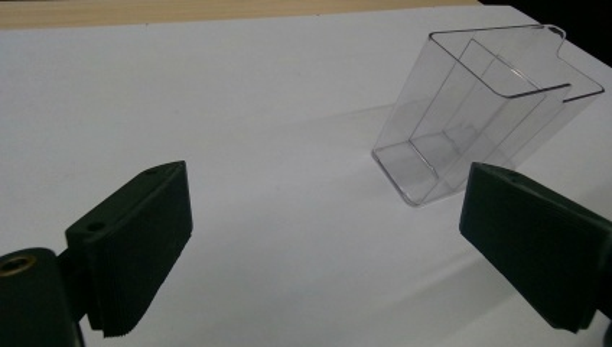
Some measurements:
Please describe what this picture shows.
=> A clear plastic container stands on a white surface, with the two dark jaws of a gripper visible in the foreground.
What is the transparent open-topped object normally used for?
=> Holding or storing items.
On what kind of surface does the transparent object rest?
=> A plain white, flat surface.
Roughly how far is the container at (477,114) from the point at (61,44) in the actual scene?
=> about 335 mm
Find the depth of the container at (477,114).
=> about 167 mm
